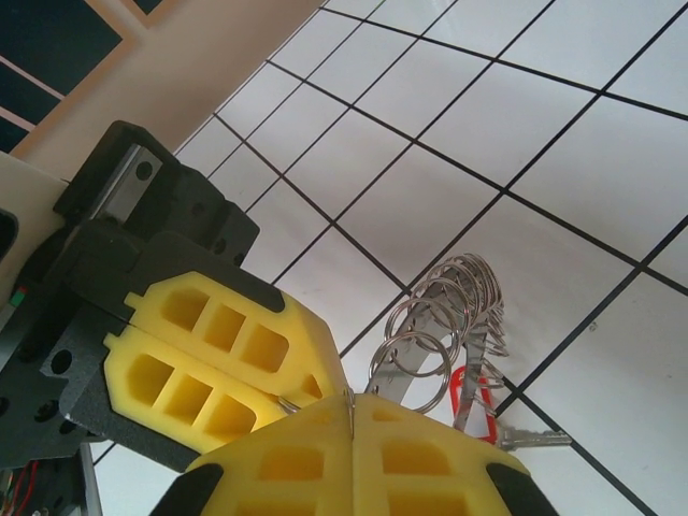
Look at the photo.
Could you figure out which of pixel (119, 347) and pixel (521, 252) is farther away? Pixel (521, 252).
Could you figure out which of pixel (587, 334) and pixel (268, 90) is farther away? Pixel (268, 90).
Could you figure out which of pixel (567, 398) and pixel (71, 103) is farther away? Pixel (71, 103).
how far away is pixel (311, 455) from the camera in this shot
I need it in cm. 7.0 centimetres.
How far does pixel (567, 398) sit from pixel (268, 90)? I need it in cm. 46.5 centimetres.
